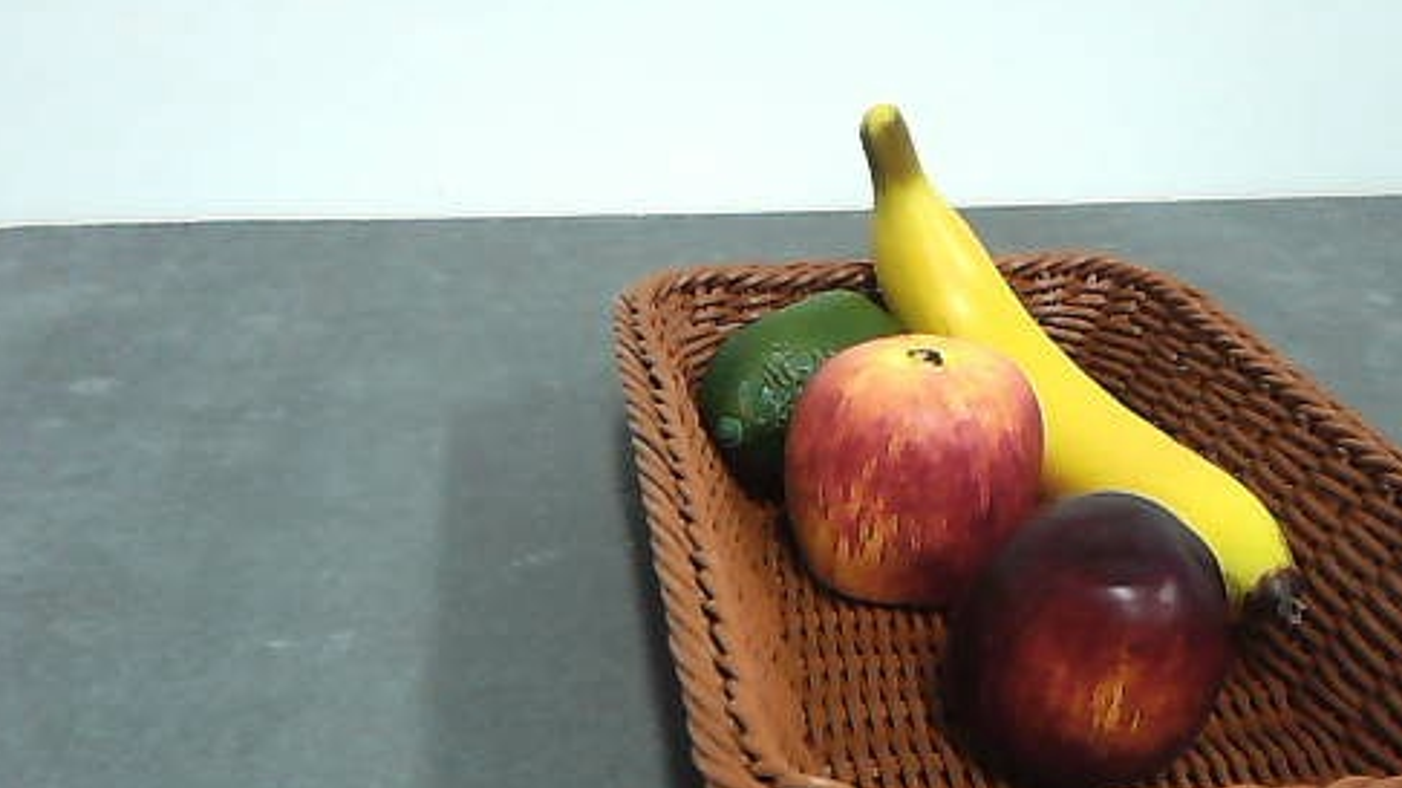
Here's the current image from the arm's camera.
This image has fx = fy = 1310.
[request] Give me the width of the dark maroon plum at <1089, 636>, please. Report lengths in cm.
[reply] 5.4 centimeters.
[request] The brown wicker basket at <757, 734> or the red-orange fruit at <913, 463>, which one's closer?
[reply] The brown wicker basket.
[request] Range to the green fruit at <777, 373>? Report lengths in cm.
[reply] 39.6 centimeters.
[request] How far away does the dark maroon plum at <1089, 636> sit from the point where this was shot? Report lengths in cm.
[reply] 27.3 centimeters.
